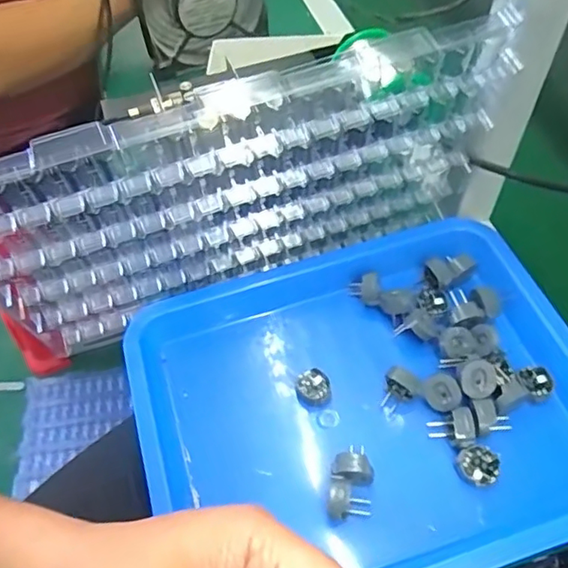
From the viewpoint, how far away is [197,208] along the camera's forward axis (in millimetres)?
376

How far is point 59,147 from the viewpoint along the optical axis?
0.299 meters

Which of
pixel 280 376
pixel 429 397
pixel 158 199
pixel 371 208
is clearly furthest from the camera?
pixel 280 376

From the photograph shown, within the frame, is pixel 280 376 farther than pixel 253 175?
Yes

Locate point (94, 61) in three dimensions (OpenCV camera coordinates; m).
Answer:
(-0.231, -0.271, 0.684)

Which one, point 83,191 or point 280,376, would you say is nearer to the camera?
point 83,191

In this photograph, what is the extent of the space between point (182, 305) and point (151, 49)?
395 mm

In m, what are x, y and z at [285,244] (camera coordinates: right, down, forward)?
(0.001, -0.032, 0.466)

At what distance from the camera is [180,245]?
410mm

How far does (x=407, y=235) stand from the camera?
500 mm

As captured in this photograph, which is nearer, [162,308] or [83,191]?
[83,191]

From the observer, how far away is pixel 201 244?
0.412 m

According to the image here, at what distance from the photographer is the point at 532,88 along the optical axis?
42.1 cm

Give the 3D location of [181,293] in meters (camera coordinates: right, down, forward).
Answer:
(-0.086, 0.008, 0.471)

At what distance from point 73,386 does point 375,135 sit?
2.818ft

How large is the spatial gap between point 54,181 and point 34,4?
44.9 cm

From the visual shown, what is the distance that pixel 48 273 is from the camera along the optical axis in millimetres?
397

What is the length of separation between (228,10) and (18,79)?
0.846 feet

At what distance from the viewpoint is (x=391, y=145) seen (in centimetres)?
39.4

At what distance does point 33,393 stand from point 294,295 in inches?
30.39

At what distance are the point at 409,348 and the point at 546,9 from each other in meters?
0.267

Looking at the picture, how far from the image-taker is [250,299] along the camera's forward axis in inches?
19.05

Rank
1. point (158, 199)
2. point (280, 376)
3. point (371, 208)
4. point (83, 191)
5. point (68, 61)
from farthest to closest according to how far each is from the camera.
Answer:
point (68, 61), point (280, 376), point (371, 208), point (158, 199), point (83, 191)
